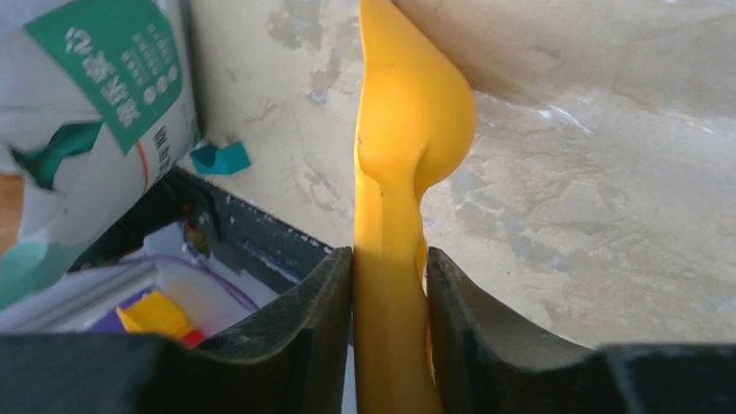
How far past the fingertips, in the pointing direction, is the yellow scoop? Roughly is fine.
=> About 2 in
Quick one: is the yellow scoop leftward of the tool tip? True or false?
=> False
